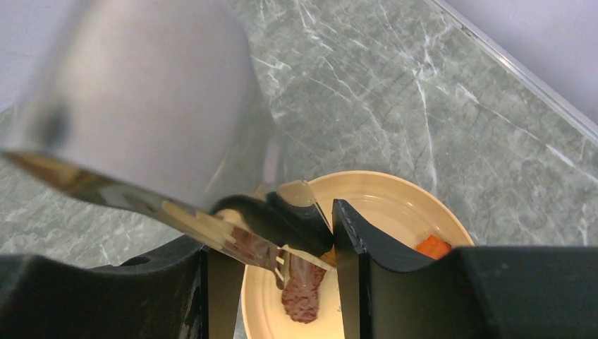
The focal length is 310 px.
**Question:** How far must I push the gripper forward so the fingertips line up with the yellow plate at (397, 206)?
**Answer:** Roughly 0.074 meters.

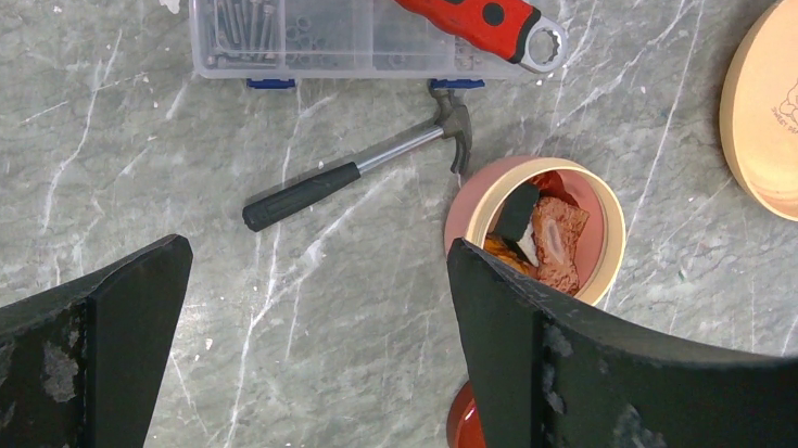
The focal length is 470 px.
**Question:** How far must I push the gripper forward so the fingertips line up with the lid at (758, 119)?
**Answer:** Roughly 0.213 meters.

